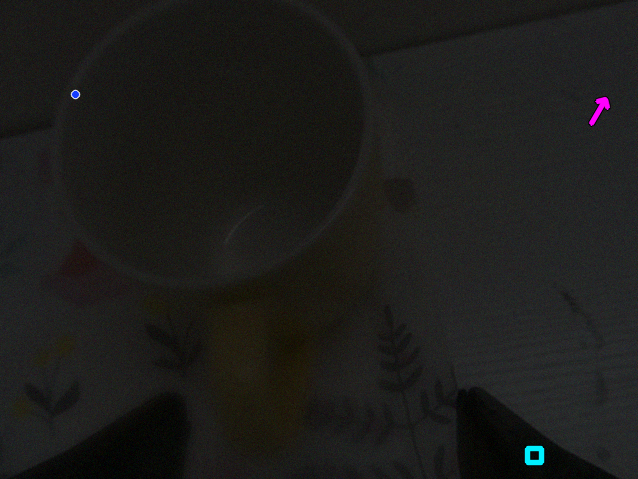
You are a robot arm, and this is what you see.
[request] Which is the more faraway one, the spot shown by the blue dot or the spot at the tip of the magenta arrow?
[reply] the spot at the tip of the magenta arrow
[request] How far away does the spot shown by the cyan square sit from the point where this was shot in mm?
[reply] 101 millimeters
